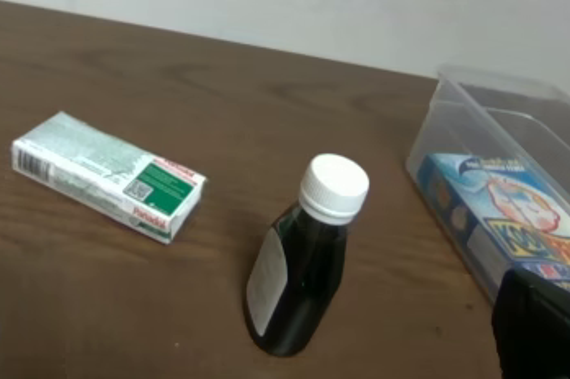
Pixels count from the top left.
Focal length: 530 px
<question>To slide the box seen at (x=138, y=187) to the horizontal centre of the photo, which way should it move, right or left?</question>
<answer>right</answer>
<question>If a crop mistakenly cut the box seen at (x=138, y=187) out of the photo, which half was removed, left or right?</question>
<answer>left</answer>
